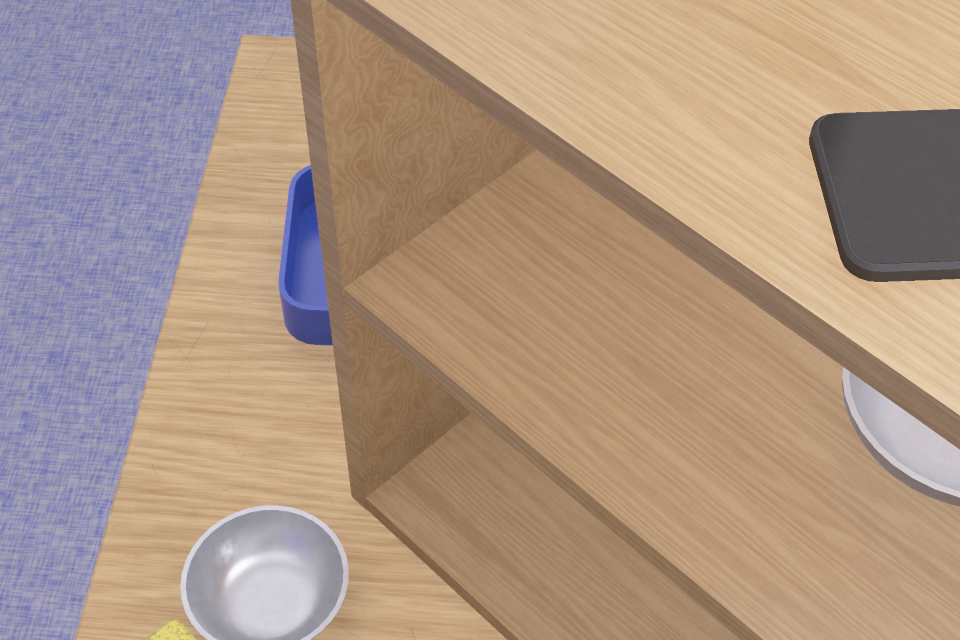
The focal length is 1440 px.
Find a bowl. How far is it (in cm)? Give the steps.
Pixel: (265, 576)
Edges: (182, 572), (348, 572)
Apparent size = 348 - 182 = 166 px
Physical size: about 9.4 cm
Depth = focal length * physical size / apparent size = 1440 * 9.4 / 166 = 81.5 cm
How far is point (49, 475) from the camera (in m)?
1.642
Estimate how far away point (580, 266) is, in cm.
72.1
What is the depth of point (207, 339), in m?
0.958
